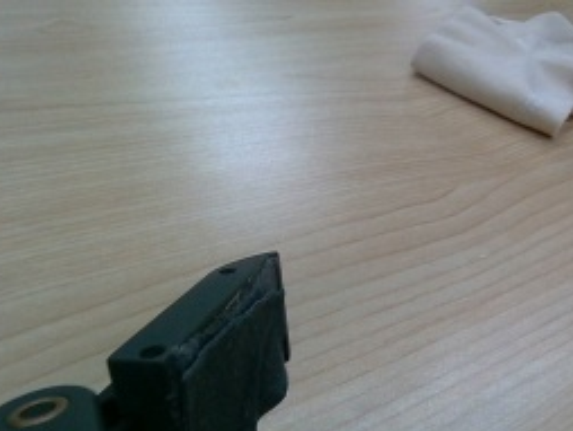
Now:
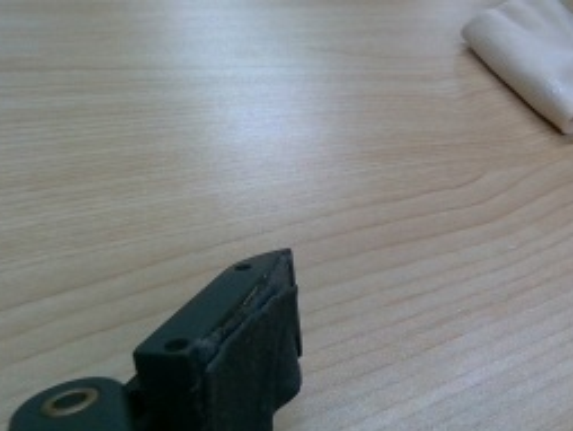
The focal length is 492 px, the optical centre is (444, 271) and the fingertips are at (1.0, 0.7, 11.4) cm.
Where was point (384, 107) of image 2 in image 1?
[359, 128]
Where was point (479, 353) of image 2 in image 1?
[454, 356]
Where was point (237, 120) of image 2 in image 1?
[219, 148]
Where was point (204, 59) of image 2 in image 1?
[185, 91]
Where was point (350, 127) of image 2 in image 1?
[327, 149]
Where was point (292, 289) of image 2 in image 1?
[278, 294]
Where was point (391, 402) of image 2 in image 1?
[372, 406]
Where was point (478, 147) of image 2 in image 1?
[450, 162]
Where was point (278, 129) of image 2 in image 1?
[258, 155]
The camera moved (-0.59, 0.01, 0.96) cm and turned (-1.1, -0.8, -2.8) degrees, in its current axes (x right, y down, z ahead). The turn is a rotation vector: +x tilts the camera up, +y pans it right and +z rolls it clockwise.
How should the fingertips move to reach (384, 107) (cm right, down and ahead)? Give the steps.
In image 1: (359, 128)
Lens distortion: small
With the camera's turn undone = (359, 128) rotated by (1.1, 0.8, 2.8) degrees = (373, 114)
Parallax in x = 373 - 384 = -11 px
Pixels from centre = 373 - 444 = -71 px
Depth = (focal length * move right - pixels from centre * move ahead) / parallax = (492 * (-0.59) - (-71) * 0.96) / (-11) = (-290.28 - (-68.16)) / (-11) = -222.12 / (-11) = 20.2 cm
Right of the camera = (x - centre x) * depth / focal length = (384 - 444) * 20.2 / 492 = -2.5 cm
Down from the camera = (y - centre y) * depth / focal length = (107 - 271) * 20.2 / 492 = -6.7 cm
From the fingertips = (right, down, depth) - fingertips = (-2.5, -6.7, 20.2) - (1.0, 0.7, 11.4) = (-3.5, -7.4, 8.8) cm
Would closing now pinch that exact spot? no
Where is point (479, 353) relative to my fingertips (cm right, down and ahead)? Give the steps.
In image 1: (454, 356)
Lens distortion: small
With the camera's turn undone = (454, 356) rotated by (1.1, 0.8, 2.8) degrees = (457, 347)
Parallax in x = 457 - 479 = -22 px
Pixels from centre = 457 - 444 = 13 px
Depth = (focal length * move right - pixels from centre * move ahead) / parallax = (492 * (-0.59) - 13 * 0.96) / (-22) = (-290.28 - 12.48) / (-22) = -302.76 / (-22) = 13.8 cm
Right of the camera = (x - centre x) * depth / focal length = (479 - 444) * 13.8 / 492 = 1.0 cm
Down from the camera = (y - centre y) * depth / focal length = (353 - 271) * 13.8 / 492 = 2.3 cm
From the fingertips = (right, down, depth) - fingertips = (1.0, 2.3, 13.8) - (1.0, 0.7, 11.4) = (0.0, 1.6, 2.4) cm
Would closing now pinch that exact spot? no
